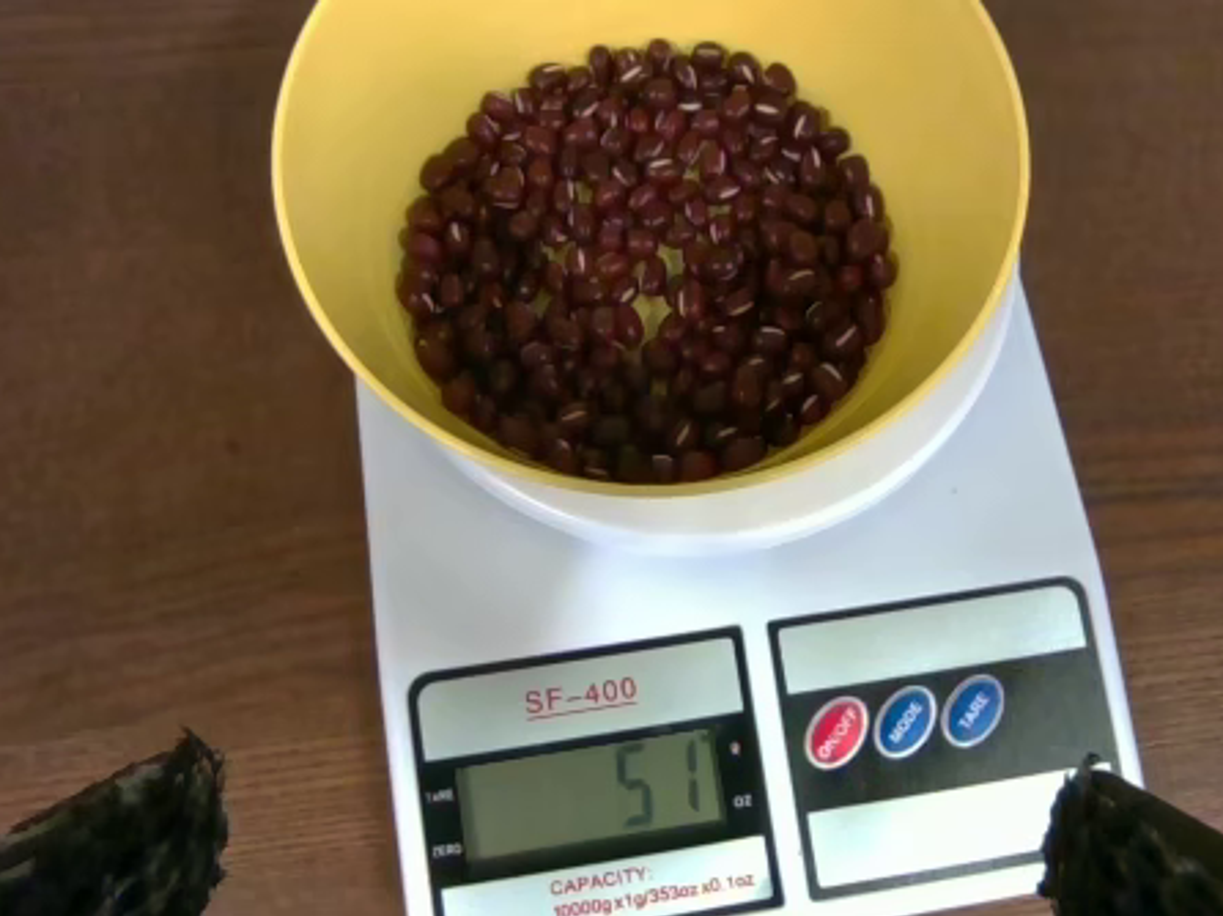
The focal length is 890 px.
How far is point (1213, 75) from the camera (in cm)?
25.0
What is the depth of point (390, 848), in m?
0.191
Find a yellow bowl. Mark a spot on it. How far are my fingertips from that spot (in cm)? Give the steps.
Where the fingertips would meet: at (642, 811), depth ≈ 9.5 cm
Yellow bowl: at (898, 58), depth ≈ 16.5 cm
Ahead = object depth − fingertip depth = 16.5 − 9.5 = 7.0 cm
Right of the fingertips ≈ 4.7 cm
Down from the fingertips ≈ -11.5 cm
Straight-line distance = √(ahead² + right² + down²) = √(7.0² + 4.7² + (-11.5)²) = 14.3 cm
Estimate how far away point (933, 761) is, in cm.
18.1
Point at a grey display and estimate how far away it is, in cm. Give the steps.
Pixel: (610, 791)
Opposite edges: (462, 815), (716, 773)
Apparent span = √((716 − 462)² + (815 − 773)²) = 257 px
Real span ≈ 5.1 cm
Depth = focal length × real span / apparent span = 890 × 5.1 / 257 = 17.7 cm
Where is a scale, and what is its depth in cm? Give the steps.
Pixel: (739, 750)
Opposite edges: (381, 692), (1100, 585)
Apparent span = √((1100 − 381)² + (692 − 585)²) = 727 px
Real span ≈ 15.1 cm
Depth = focal length × real span / apparent span = 890 × 15.1 / 727 = 18.5 cm
